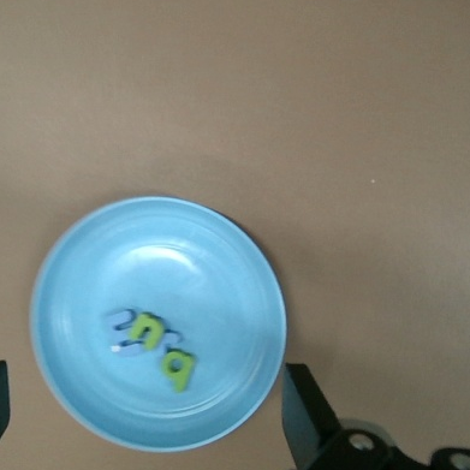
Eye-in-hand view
the blue plate at [159, 313] measured width:
19.8 cm
